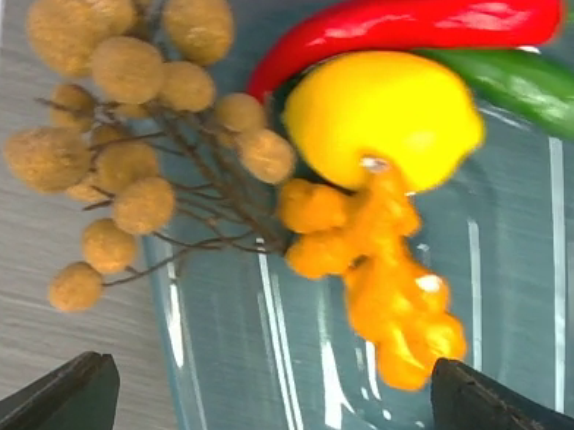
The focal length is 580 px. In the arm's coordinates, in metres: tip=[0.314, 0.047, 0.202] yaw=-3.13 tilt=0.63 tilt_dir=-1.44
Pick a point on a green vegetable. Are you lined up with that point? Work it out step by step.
Green vegetable: at (526, 84)
Where the gripper would land, going straight down: (301, 259)
Offset right in the image ≈ 0.105 m
Offset up in the image ≈ 0.085 m
Image right, in the arm's axes = (cos(yaw), sin(yaw)) = (cos(-3.13), sin(-3.13)) = (-1.000, -0.012)
Image up, in the arm's axes = (-sin(yaw), cos(yaw)) = (0.012, -1.000)
Move = offset right · image right + offset up · image up = 0.105 · (-1.000, -0.012) + 0.085 · (0.012, -1.000) = (-0.104, -0.086) m
New position = tip + move = (0.314, 0.047) + (-0.104, -0.086) = (0.210, -0.039) m
Length of the move = √((-0.104)² + (-0.086)²) = 0.135 m
Lined up (within 0.02 m)? 0.135 ≥ 0.02, so no
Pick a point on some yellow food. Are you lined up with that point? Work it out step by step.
Yellow food: at (393, 106)
Where the gripper would land, going straight down: (301, 259)
Offset right in the image ≈ 0.041 m
Offset up in the image ≈ 0.073 m
Image right, in the arm's axes = (cos(yaw), sin(yaw)) = (cos(-3.13), sin(-3.13)) = (-1.000, -0.012)
Image up, in the arm's axes = (-sin(yaw), cos(yaw)) = (0.012, -1.000)
Move = offset right · image right + offset up · image up = 0.041 · (-1.000, -0.012) + 0.073 · (0.012, -1.000) = (-0.040, -0.073) m
New position = tip + move = (0.314, 0.047) + (-0.040, -0.073) = (0.274, -0.026) m
Length of the move = √((-0.040)² + (-0.073)²) = 0.083 m
Lined up (within 0.02 m)? 0.083 ≥ 0.02, so no
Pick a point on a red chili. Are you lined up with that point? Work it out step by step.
Red chili: at (504, 10)
Where the gripper would land, going straight down: (301, 259)
Offset right in the image ≈ 0.086 m
Offset up in the image ≈ 0.112 m
Image right, in the arm's axes = (cos(yaw), sin(yaw)) = (cos(-3.13), sin(-3.13)) = (-1.000, -0.012)
Image up, in the arm's axes = (-sin(yaw), cos(yaw)) = (0.012, -1.000)
Move = offset right · image right + offset up · image up = 0.086 · (-1.000, -0.012) + 0.112 · (0.012, -1.000) = (-0.085, -0.113) m
New position = tip + move = (0.314, 0.047) + (-0.085, -0.113) = (0.229, -0.066) m
Length of the move = √((-0.085)² + (-0.113)²) = 0.141 m
Lined up (within 0.02 m)? 0.141 ≥ 0.02, so no
